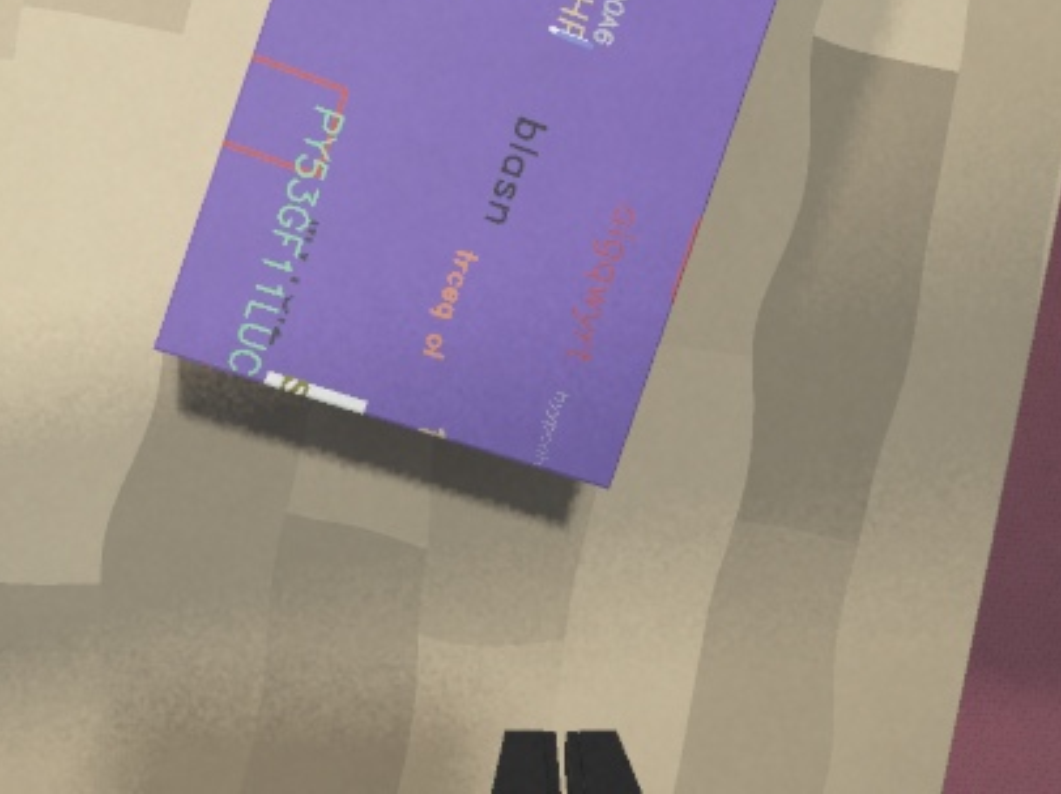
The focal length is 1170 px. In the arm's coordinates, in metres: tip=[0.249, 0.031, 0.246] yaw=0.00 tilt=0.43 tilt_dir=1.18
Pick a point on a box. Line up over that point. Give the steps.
Box: at (471, 144)
Spot straight below the gripper: (363, 384)
Error right in the picture ≈ 0.019 m
Error up in the picture ≈ 0.068 m
Picture right, in the arm's axes = (cos(yaw), sin(yaw)) = (cos(0.00), sin(0.00)) = (1.000, 0.000)
Picture up, in the arm's axes = (-sin(yaw), cos(yaw)) = (0.000, 1.000)
Move = error right × picture right + error up × picture up = 0.019 × (1.000, 0.000) + 0.068 × (0.000, 1.000) = (0.019, 0.068) m
Target = tip + move = (0.249, 0.031) + (0.019, 0.068) = (0.268, 0.099) m
Distance to move = √(0.019² + 0.068²) = 0.071 m
Lined up already (within 0.02 m)? 0.071 ≥ 0.02, so no
